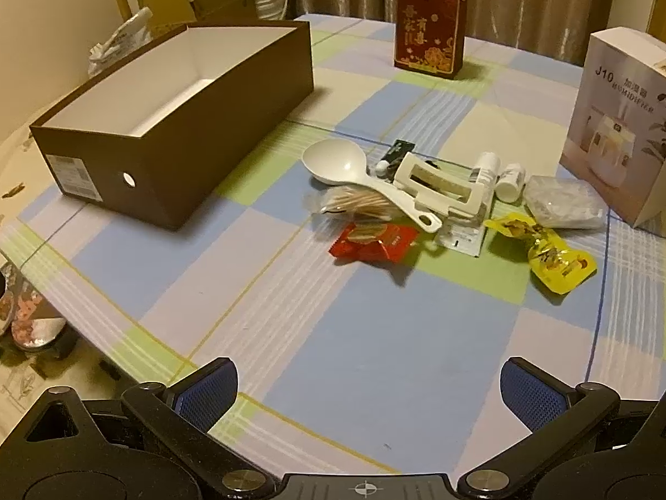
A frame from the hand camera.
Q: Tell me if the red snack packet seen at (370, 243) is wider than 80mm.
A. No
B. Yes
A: A
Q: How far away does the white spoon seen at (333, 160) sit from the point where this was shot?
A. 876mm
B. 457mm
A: B
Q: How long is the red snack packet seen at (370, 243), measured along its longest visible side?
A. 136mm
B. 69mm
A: B
